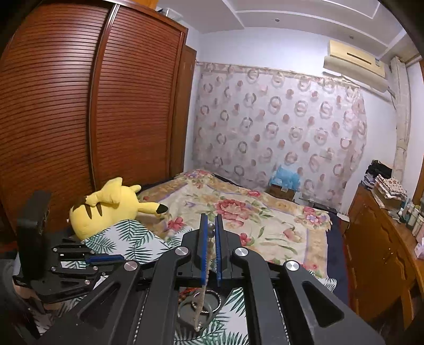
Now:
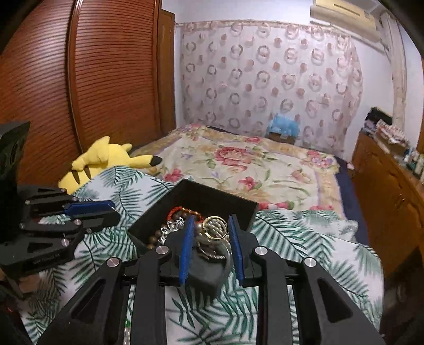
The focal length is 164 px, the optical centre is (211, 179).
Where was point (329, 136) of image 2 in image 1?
[328, 189]
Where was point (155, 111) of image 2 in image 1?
[166, 153]
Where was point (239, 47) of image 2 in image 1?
[253, 96]
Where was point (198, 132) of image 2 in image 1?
[204, 180]
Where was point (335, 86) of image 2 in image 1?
[340, 140]
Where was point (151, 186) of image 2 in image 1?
[160, 249]
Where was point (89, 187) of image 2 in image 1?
[107, 236]
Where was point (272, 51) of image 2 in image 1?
[283, 102]
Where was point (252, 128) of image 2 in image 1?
[256, 177]
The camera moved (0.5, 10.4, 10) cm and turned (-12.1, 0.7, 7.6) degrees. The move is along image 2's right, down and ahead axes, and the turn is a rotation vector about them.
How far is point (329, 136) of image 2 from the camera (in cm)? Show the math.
Same point in image 1: (328, 189)
Lens distortion: too large to triangulate
Depth ≈ 150.3 cm
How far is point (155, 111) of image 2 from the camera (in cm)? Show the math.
Same point in image 1: (166, 153)
Lens distortion: too large to triangulate
Depth ≈ 121.9 cm
